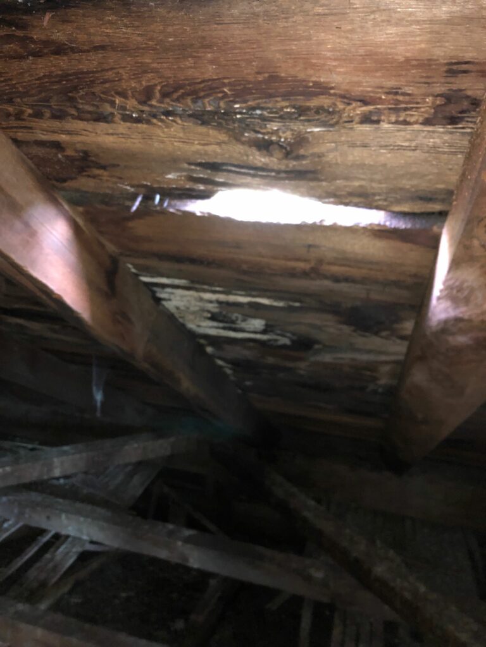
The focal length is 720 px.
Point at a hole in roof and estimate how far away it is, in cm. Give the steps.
Pixel: (296, 210)
Endpoints: (171, 200), (442, 222)
Size in the image = √((442 − 171)² + (222 − 200)²) = 272 px
True size ≈ 38.0 cm
Distance = focal length × true size ÷ size in the image = 720 × 38.0 ÷ 272 = 100.6 cm
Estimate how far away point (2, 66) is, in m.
0.88
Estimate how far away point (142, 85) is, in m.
0.86
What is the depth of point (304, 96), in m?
0.83
